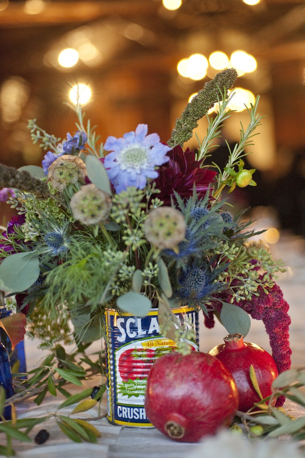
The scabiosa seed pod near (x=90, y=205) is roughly 1.6 inches across.
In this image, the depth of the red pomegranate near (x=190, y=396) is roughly 24.6 inches.
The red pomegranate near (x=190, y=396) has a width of 3.6 inches.
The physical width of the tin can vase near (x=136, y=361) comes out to 4.1 inches.
